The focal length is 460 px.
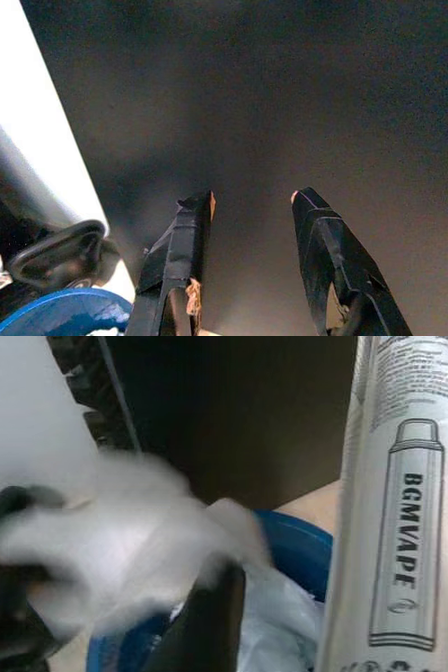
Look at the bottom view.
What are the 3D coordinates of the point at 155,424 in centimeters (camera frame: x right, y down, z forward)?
(-6.0, -7.0, 41.3)

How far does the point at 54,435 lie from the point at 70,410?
4.6 centimetres

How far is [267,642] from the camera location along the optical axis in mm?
528

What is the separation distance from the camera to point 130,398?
0.37 meters

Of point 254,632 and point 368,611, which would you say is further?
point 254,632

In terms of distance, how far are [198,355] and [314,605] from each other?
0.32 m

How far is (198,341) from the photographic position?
0.35m

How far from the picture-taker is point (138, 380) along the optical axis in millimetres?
357

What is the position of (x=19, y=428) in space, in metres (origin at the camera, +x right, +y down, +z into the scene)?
(-0.223, -0.082, 0.518)

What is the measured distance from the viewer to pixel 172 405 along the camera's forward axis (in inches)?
15.76

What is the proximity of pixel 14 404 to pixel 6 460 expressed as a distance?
97 mm

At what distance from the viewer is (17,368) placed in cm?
44.7

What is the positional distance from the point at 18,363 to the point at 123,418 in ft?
0.42

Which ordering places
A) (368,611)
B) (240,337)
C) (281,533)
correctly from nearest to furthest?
(368,611) → (240,337) → (281,533)

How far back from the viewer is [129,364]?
339 mm

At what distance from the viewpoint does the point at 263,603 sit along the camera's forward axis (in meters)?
0.54

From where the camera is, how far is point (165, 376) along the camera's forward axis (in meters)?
0.36

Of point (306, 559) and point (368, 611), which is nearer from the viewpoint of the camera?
point (368, 611)

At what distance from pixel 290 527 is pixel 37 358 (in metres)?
0.29

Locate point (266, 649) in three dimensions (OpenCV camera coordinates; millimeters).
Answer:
(50, 169, 524)

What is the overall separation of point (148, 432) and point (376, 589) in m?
0.37

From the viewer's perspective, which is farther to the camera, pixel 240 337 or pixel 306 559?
pixel 306 559

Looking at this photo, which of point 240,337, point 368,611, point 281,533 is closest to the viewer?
point 368,611
